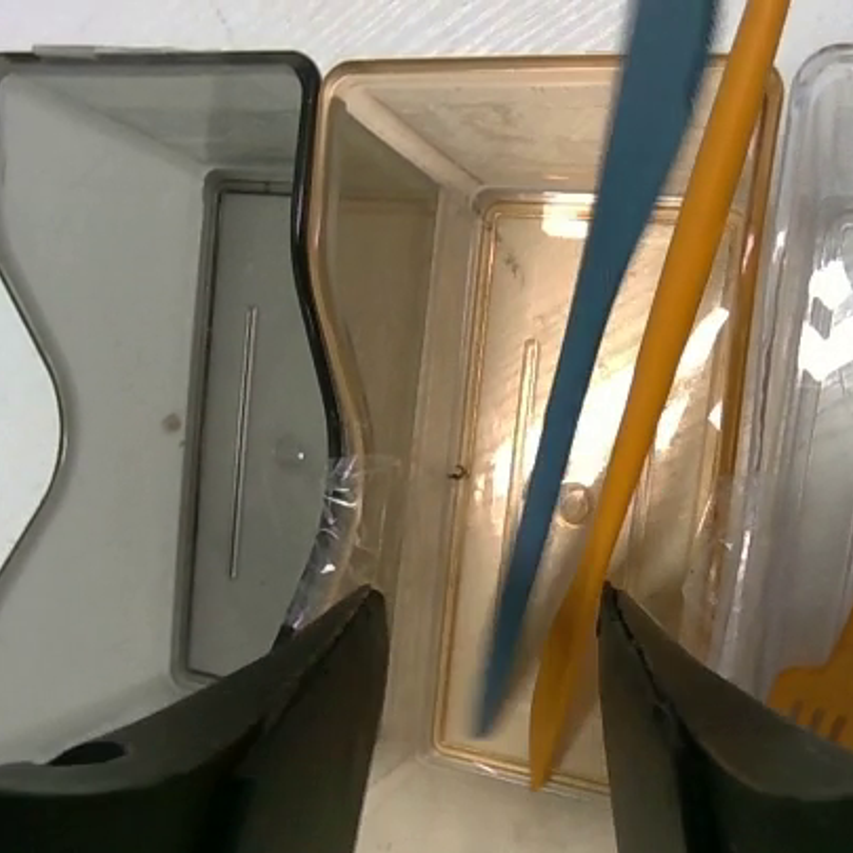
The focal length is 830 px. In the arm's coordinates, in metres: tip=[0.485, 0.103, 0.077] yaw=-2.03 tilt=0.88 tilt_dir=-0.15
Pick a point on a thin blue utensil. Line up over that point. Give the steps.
Thin blue utensil: at (632, 159)
Spot straight below the gripper: (561, 580)
Offset right in the image ≈ 0.025 m
Offset up in the image ≈ 0.076 m
Image right, in the arm's axes = (cos(yaw), sin(yaw)) = (cos(-2.03), sin(-2.03)) = (-0.443, -0.896)
Image up, in the arm's axes = (-sin(yaw), cos(yaw)) = (0.896, -0.443)
Move = offset right * image right + offset up * image up = 0.025 * (-0.443, -0.896) + 0.076 * (0.896, -0.443) = (0.057, -0.056) m
Target = tip + move = (0.485, 0.103) + (0.057, -0.056) = (0.542, 0.047) m
Length of the move = sqrt(0.057^2 + (-0.056)^2) = 0.080 m
Lined up before moving (within 0.02 m)? 0.080 >= 0.02, so no
